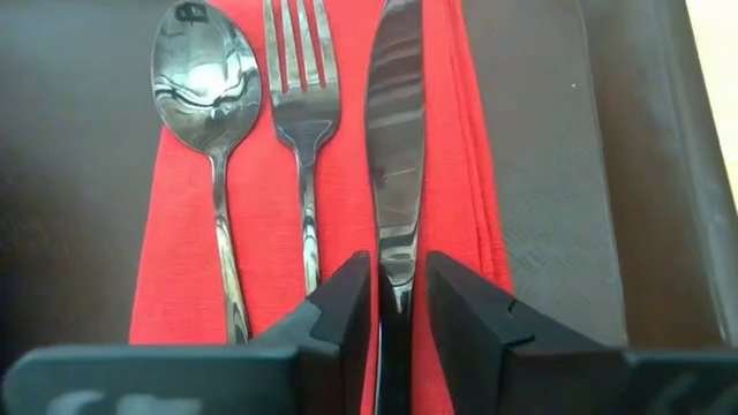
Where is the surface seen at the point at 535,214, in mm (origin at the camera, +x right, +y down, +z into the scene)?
(49, 2, 108)

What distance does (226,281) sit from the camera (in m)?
0.115

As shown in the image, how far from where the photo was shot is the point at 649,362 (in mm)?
32

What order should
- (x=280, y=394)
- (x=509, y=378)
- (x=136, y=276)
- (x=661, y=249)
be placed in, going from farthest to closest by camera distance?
(x=136, y=276)
(x=661, y=249)
(x=509, y=378)
(x=280, y=394)

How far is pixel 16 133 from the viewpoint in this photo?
0.149 meters

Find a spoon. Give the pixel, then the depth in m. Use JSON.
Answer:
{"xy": [208, 81], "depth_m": 0.130}

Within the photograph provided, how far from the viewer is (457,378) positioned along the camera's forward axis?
7.6 centimetres

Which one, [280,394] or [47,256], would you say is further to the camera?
[47,256]

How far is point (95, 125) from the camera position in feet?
0.477

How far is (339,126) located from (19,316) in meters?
0.129

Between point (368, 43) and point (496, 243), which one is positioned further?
point (368, 43)

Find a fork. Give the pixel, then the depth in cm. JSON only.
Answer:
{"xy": [302, 115], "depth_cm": 12.6}

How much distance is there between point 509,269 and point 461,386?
4.2cm

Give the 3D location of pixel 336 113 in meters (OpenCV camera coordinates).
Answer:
(-0.011, -0.031, 0.126)

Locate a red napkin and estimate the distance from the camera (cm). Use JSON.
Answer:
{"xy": [174, 254], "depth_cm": 12.1}

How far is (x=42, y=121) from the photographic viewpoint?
149 mm

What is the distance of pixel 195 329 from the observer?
0.113 meters

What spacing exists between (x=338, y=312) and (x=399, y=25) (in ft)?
0.334

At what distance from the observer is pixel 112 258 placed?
129mm

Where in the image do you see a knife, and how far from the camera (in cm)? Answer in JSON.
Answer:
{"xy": [394, 138], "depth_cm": 11.5}

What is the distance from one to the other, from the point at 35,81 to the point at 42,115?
18mm
